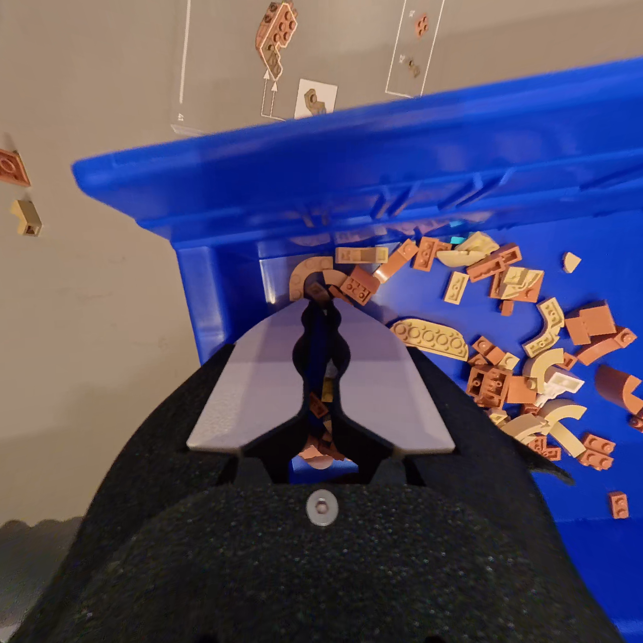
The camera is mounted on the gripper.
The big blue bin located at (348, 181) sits 6.4 centimeters from the camera.
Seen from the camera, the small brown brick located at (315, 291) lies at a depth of 14.8 centimeters.
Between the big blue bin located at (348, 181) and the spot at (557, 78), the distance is 3.8 centimeters.
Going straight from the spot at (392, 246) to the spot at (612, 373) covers 13.5 centimeters.
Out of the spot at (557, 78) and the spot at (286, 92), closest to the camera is the spot at (557, 78).
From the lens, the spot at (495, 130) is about 5.0 centimeters away.
